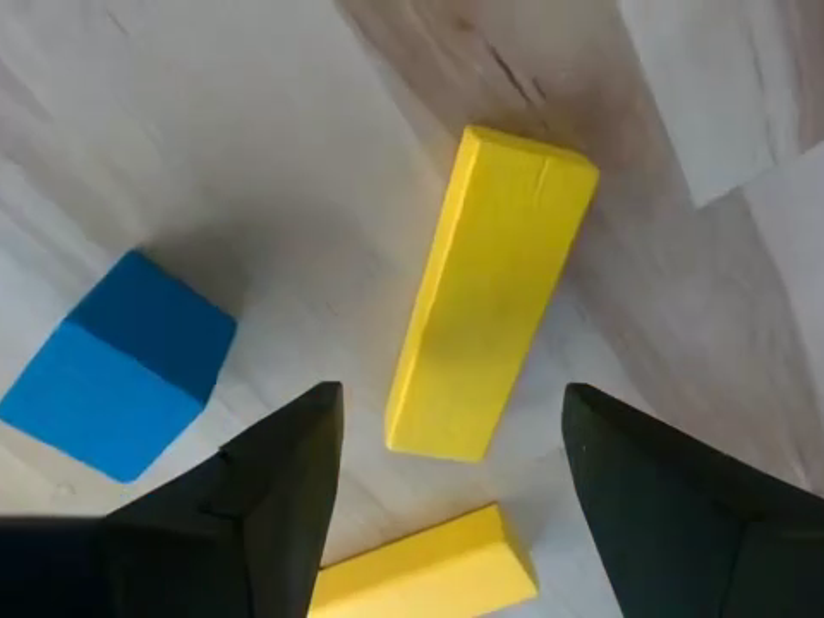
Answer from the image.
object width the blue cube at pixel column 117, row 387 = 1.1 in
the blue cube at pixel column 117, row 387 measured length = 1.6 in
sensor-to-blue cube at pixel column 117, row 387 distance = 4.0 in
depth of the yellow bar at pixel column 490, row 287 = 4.3 in
